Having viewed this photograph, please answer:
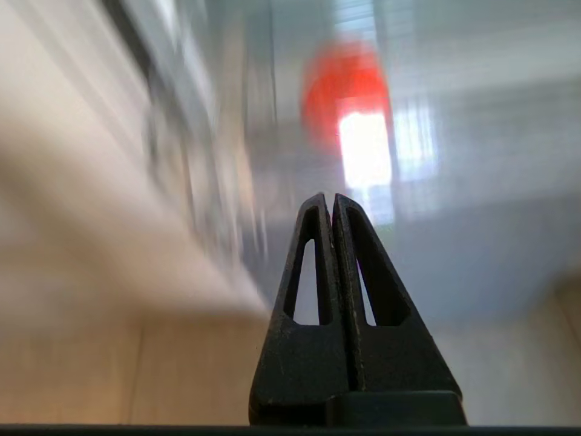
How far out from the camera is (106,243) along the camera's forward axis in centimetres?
70.2

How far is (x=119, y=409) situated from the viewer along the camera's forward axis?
109.3 cm

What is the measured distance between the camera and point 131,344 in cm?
116.1

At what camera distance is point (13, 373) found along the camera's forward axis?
1.175 m

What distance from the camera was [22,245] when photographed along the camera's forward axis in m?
0.692

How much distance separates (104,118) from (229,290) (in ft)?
1.669

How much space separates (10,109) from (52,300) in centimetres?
56.2

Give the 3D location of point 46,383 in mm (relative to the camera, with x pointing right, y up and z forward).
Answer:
(-705, -477, 1150)

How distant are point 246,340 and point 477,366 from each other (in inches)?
24.56

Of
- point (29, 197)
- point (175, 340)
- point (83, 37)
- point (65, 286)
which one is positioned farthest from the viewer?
point (175, 340)

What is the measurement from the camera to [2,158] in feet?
1.698

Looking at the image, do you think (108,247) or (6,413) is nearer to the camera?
(108,247)

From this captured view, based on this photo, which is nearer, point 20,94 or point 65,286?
point 20,94

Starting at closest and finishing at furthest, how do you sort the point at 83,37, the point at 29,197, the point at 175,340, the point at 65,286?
the point at 83,37 < the point at 29,197 < the point at 65,286 < the point at 175,340

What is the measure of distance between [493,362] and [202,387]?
0.773 metres

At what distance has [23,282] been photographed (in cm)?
80.3

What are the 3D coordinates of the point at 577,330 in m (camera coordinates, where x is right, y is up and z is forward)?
(0.740, -0.289, 1.000)

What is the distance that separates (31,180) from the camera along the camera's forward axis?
55.7cm

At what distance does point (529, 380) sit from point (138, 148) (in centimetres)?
102.8

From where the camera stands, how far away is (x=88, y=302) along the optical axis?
899 millimetres

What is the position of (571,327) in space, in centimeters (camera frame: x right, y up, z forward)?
(72.8, -28.3, 100.5)

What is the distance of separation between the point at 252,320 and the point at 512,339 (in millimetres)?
681
